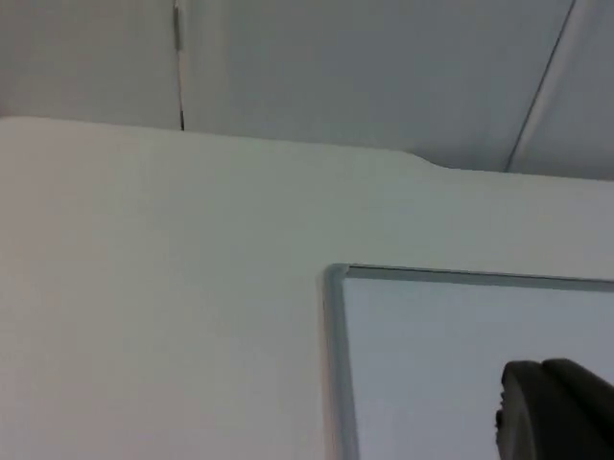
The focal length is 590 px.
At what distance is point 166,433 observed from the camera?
1.308 ft

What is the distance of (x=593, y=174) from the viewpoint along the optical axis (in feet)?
2.50

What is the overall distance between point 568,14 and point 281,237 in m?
0.38

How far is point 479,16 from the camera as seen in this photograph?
613mm

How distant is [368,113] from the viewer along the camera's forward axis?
69.2cm

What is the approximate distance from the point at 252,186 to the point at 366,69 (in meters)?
0.18

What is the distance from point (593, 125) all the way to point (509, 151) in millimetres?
98

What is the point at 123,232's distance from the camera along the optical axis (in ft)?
1.81

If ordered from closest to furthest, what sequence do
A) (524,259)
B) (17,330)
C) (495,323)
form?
(17,330) → (495,323) → (524,259)

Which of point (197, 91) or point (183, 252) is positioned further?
point (197, 91)

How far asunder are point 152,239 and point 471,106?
15.58 inches

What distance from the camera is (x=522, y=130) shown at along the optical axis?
714 millimetres

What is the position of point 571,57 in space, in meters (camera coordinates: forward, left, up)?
(0.646, -0.284, 0.201)

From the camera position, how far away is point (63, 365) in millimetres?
431

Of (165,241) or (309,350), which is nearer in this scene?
(309,350)

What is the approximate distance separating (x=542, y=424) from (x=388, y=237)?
0.50 meters

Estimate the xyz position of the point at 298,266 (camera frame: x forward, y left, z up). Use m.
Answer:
(0.543, 0.011, -0.024)

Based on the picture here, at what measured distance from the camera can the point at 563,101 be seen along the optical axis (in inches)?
26.99

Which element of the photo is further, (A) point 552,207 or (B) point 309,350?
(A) point 552,207

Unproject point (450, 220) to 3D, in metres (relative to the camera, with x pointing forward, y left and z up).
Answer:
(0.625, -0.149, 0.021)

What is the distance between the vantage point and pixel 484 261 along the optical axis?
579 millimetres

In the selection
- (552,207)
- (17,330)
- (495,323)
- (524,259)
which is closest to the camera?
(17,330)

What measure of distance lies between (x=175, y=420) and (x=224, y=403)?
0.118ft
